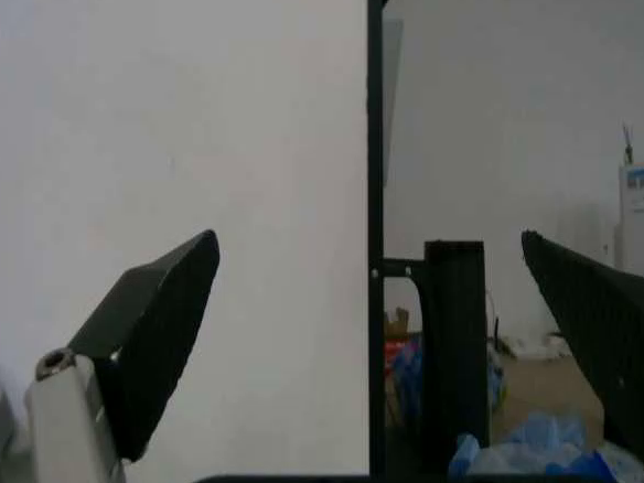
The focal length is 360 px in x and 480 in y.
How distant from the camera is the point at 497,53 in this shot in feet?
8.215

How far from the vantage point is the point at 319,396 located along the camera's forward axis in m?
0.462

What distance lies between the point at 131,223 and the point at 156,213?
2.8cm

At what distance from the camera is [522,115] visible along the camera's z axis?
2593mm

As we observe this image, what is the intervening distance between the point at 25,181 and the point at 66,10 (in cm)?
15.1

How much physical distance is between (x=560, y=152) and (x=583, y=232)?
0.501 meters

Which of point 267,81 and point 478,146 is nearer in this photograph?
point 267,81

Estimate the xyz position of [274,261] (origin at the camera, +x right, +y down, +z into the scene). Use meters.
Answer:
(-0.060, 0.019, 0.452)

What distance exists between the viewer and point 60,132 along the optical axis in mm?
401

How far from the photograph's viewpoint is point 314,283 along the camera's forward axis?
18.22 inches

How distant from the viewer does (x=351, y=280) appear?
473mm

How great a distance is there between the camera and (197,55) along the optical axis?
0.432 meters

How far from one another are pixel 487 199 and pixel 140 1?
2.539m

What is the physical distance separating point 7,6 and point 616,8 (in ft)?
12.246

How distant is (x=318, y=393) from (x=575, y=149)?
3130mm

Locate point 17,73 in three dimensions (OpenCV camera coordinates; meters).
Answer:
(-0.334, -0.138, 0.393)

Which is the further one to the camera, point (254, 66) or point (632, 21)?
point (632, 21)

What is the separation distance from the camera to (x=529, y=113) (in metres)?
2.608

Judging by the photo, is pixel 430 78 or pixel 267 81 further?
pixel 430 78

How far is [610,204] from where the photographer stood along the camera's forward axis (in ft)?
8.757

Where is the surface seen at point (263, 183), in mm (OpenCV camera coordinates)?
(-74, -55, 449)
